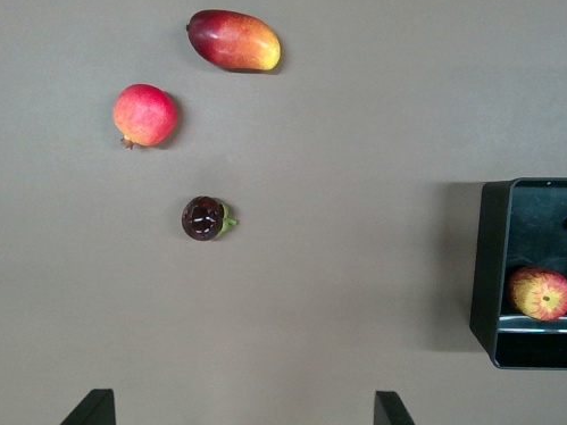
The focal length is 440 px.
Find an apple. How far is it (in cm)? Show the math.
Position in the image: (539, 291)
Opposite edges: (534, 317), (546, 268)
Apparent size = √((546 - 534)² + (317 - 268)²) = 50 px
Actual size ≈ 6.6 cm
Depth = focal length · actual size / apparent size = 440 · 6.6 / 50 = 58.1 cm
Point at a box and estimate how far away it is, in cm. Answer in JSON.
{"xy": [524, 231], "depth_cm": 62.0}
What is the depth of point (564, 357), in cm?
56.5
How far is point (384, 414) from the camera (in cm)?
13.6
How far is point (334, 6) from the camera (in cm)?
58.0
